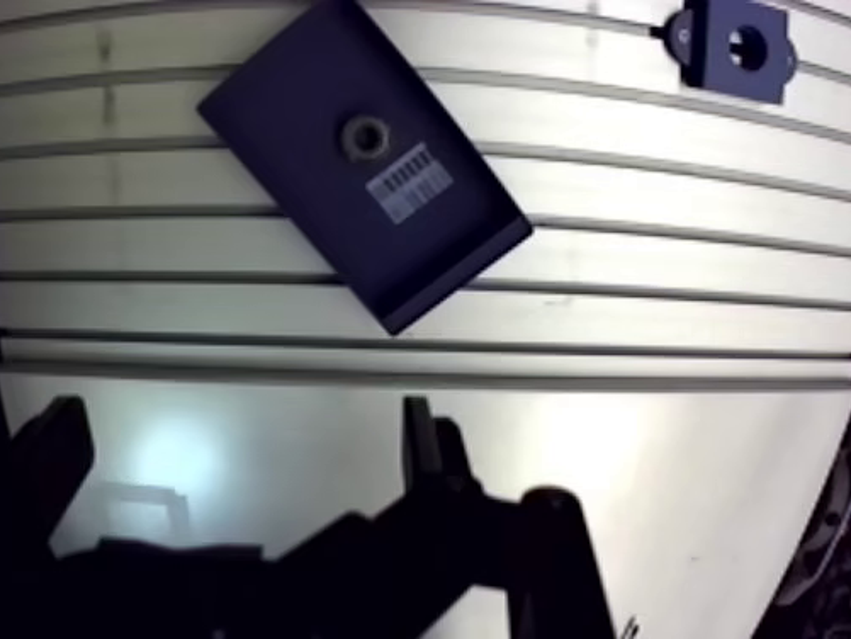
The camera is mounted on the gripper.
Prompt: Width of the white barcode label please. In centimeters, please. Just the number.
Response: 4.9

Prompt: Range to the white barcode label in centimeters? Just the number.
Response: 44.1

